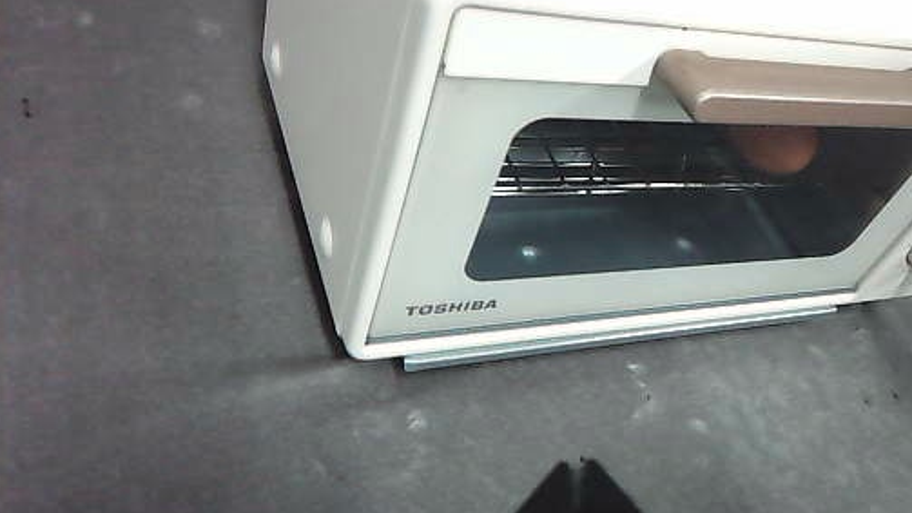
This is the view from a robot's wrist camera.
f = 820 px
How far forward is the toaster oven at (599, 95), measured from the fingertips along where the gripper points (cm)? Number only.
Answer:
18.0
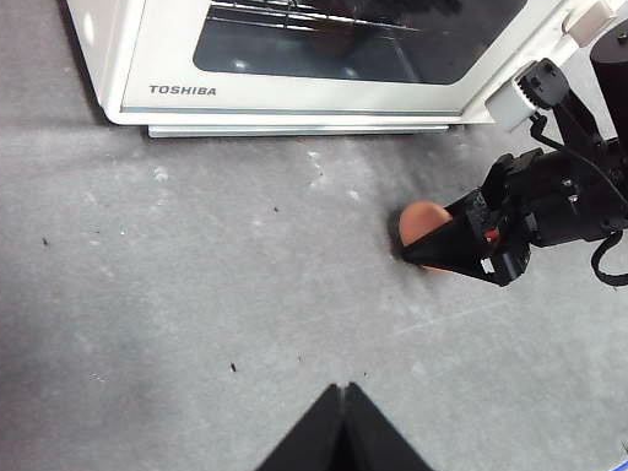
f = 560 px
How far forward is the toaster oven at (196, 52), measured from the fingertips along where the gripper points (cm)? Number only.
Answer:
22.5
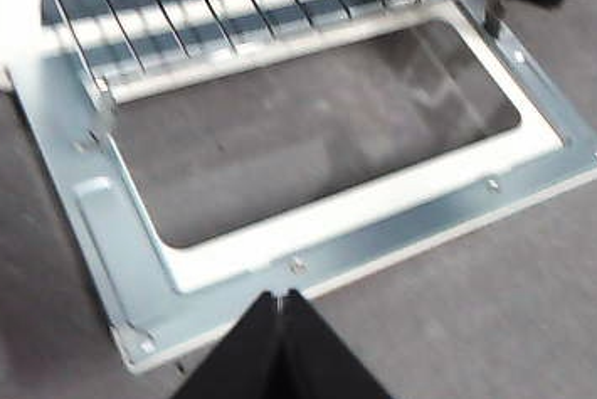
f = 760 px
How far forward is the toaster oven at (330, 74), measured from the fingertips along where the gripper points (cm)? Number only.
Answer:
35.0
